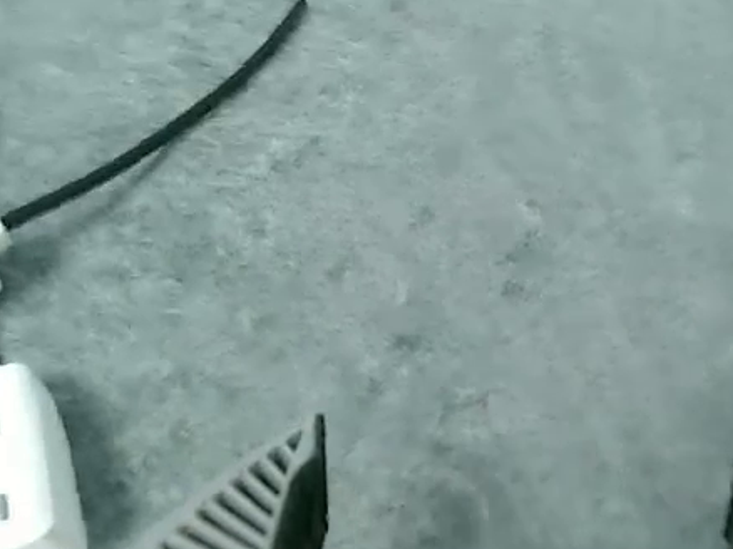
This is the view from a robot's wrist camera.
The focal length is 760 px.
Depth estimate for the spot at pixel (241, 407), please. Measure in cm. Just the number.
17
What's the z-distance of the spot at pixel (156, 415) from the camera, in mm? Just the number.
166
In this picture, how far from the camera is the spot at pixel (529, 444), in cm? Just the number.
16
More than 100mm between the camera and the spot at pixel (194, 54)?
Yes
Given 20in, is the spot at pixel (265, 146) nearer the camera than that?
Yes
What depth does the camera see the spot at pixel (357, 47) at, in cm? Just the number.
21
